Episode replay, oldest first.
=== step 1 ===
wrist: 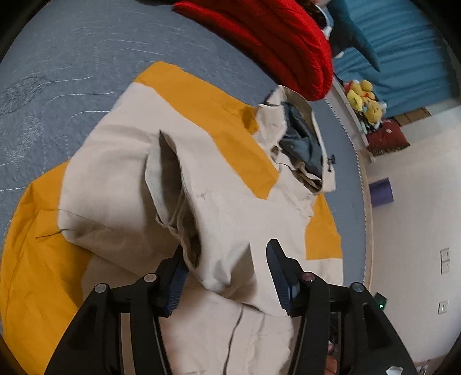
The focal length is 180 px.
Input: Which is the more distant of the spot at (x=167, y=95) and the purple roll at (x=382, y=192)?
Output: My answer is the purple roll at (x=382, y=192).
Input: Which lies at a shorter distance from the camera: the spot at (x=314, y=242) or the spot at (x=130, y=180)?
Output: The spot at (x=130, y=180) is nearer.
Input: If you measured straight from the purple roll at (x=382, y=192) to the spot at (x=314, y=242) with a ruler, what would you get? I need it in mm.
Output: approx 1199mm
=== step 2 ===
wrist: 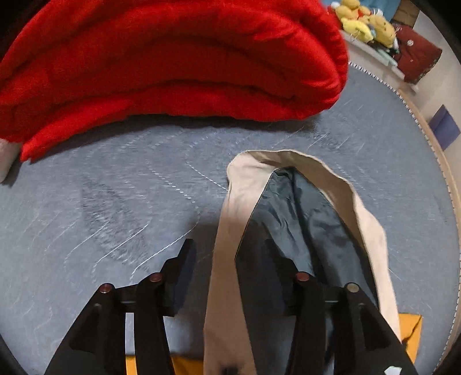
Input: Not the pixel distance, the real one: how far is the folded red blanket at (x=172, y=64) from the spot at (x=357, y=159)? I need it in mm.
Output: My estimate is 312mm.
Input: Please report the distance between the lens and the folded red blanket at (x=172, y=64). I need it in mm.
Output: 140mm.
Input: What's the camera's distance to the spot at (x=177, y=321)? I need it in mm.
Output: Estimated at 142mm.
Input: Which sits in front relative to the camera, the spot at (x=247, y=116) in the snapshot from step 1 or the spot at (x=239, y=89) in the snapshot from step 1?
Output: The nearer one is the spot at (x=247, y=116) in the snapshot from step 1.
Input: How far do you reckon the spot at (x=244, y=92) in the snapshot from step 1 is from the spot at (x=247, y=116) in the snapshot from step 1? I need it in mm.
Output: Estimated: 120mm.
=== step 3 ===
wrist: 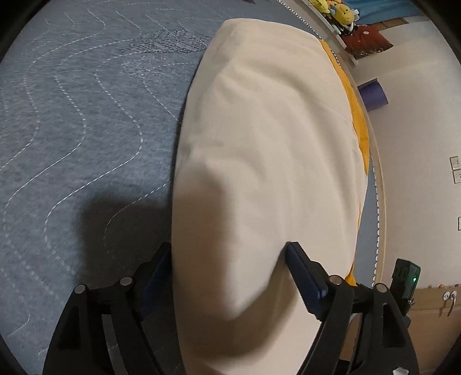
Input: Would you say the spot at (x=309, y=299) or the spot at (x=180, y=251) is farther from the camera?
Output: The spot at (x=180, y=251) is further away.
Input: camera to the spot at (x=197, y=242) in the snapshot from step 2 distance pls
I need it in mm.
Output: Close to 179mm.
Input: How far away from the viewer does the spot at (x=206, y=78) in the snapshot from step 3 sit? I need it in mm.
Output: 122mm from the camera.
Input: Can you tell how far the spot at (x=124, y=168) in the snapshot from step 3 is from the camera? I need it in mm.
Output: 105mm.
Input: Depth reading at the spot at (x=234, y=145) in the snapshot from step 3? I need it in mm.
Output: That's 107mm.
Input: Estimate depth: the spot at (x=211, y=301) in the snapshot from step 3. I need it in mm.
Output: Approximately 89mm.
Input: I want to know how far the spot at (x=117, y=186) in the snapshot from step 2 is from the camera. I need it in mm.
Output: Approximately 195mm.
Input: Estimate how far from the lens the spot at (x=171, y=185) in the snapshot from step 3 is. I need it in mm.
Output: 124mm or so.
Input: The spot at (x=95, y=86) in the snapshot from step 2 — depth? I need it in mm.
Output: Roughly 138mm from the viewpoint.
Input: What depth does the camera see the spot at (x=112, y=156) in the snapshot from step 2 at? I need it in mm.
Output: It's roughly 211mm from the lens.
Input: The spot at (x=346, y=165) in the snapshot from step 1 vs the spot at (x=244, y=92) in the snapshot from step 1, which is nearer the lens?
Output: I'd say the spot at (x=244, y=92) in the snapshot from step 1.
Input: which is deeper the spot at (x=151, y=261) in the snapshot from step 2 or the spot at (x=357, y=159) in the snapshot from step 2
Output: The spot at (x=357, y=159) in the snapshot from step 2 is deeper.
